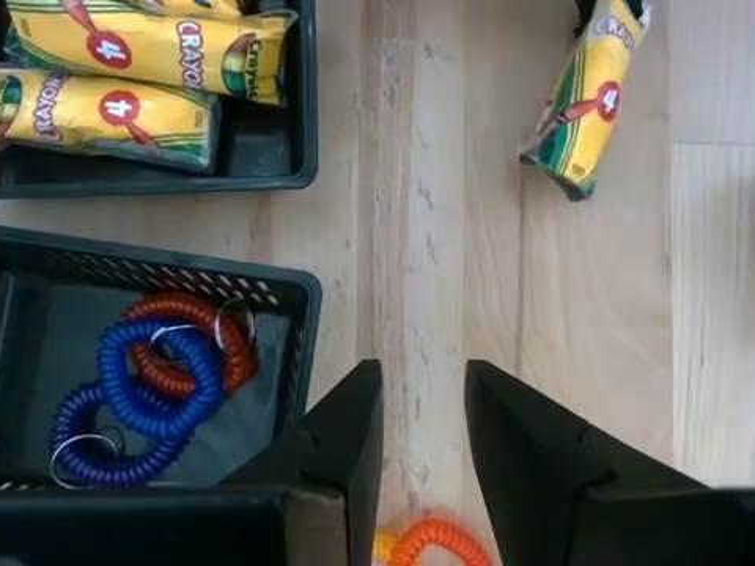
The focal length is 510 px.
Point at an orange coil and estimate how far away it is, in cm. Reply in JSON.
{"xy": [167, 305], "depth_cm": 20.6}
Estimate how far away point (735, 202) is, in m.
0.227
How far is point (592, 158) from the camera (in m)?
0.201
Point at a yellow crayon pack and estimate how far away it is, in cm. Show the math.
Location: (565, 147)
Edges: (557, 83), (618, 104)
Span in pixels = √((618 − 557)² + (104 − 83)²) = 65 px
Real span ≈ 2.5 cm
Distance = focal length × real span ÷ span in pixels = 510 × 2.5 ÷ 65 = 19.6 cm
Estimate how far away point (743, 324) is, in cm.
22.5
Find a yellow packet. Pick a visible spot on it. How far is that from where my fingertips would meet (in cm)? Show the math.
Where the fingertips would meet: at (422, 376), depth ≈ 11.0 cm
Yellow packet: at (85, 36), depth ≈ 17.8 cm
Ahead = object depth − fingertip depth = 17.8 − 11.0 = 6.8 cm
Right of the fingertips ≈ -11.2 cm
Down from the fingertips ≈ -10.8 cm
Distance = √(ahead² + right² + down²) = √(6.8² + (-11.2)² + (-10.8)²) = 17.0 cm
